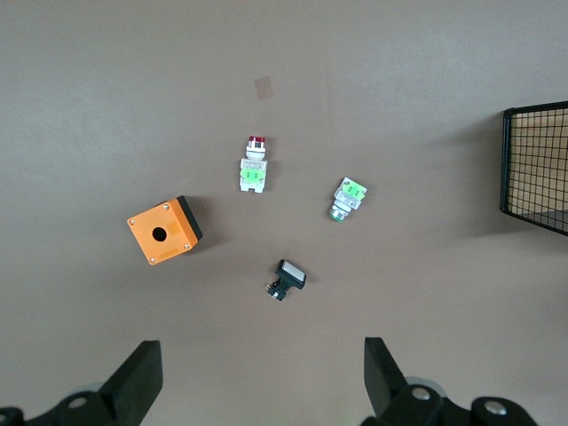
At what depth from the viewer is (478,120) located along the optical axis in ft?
1.668

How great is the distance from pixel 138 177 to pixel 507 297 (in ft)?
2.085

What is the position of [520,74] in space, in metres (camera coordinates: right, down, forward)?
(0.338, -0.206, 0.493)

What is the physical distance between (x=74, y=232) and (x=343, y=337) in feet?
1.602

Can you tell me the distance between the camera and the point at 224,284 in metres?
0.581

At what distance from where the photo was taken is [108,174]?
1.784 ft

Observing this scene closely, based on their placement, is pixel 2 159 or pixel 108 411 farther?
pixel 2 159

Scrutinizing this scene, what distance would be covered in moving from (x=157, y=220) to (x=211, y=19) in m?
0.297

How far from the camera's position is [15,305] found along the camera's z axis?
0.601m

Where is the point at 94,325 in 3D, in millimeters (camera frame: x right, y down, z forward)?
(-341, 193, 606)

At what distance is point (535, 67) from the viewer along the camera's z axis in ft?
1.608

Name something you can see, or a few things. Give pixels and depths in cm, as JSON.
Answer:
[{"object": "green-capped switch", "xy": [349, 198], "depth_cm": 51.3}]

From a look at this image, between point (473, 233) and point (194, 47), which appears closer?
point (194, 47)

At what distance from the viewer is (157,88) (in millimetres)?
512

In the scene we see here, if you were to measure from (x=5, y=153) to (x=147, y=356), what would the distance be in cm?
58.4

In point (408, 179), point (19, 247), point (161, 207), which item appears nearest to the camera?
point (161, 207)

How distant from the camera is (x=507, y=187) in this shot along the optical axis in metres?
0.523

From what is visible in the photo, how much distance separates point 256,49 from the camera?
1.626ft
